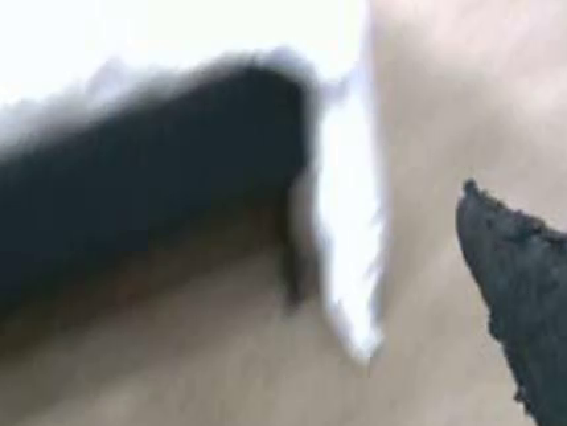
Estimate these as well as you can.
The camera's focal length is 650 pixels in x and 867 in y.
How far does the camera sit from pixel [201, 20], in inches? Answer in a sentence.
From where the picture was taken, pixel [201, 20] is about 29.0 in away.
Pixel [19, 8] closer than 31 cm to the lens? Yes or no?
no
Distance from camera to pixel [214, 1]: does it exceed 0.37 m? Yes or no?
yes
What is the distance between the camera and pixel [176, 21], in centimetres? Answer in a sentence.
The camera is separated from pixel [176, 21] by 72.6 cm.
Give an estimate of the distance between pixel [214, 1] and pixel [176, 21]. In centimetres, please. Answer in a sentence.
The real-world distance between pixel [214, 1] and pixel [176, 21] is approximately 4.8 cm.
